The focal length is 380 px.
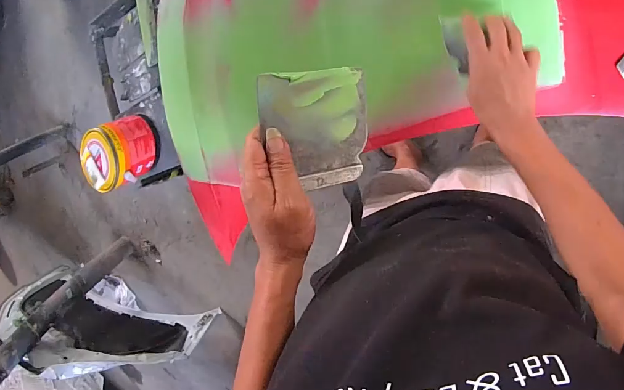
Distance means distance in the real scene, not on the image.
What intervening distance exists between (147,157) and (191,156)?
14.7cm

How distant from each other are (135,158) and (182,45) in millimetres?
275

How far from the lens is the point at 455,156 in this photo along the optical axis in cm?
133.4

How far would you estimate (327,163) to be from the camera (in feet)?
1.287

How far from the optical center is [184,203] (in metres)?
1.949

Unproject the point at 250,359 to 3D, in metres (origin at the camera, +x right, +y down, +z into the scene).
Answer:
(-0.073, 0.167, 0.369)

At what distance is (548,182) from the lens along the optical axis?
1.182ft

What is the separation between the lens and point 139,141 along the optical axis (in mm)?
811

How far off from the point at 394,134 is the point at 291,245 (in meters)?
0.299

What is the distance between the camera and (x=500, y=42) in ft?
1.300

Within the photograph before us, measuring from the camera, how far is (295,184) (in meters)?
0.357

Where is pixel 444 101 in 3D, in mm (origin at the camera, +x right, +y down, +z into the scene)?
(194, -144, 535)

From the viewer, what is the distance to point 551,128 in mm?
1167

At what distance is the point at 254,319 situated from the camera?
0.378 metres

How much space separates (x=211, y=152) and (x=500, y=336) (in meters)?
0.659

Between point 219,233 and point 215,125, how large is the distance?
0.284 meters

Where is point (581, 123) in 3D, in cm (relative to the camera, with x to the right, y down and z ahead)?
(95.7, -28.4, 111.0)
